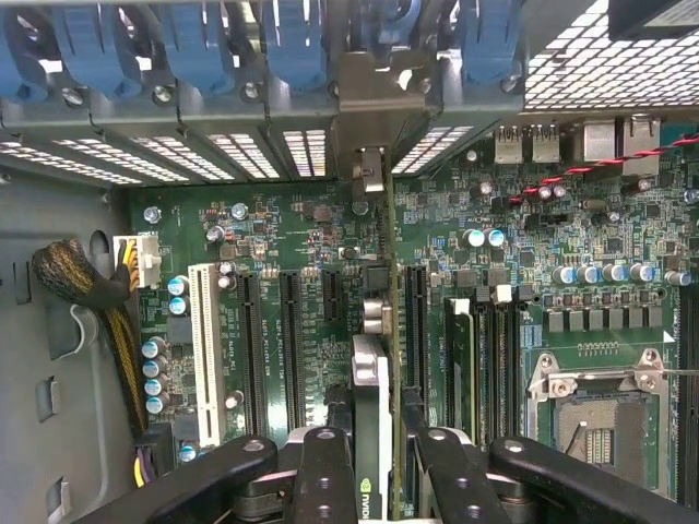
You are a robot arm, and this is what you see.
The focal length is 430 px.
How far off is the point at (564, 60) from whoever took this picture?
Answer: 12.4 cm
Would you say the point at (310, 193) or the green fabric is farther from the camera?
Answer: not visible
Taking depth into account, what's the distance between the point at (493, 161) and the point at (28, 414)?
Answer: 21.2 cm
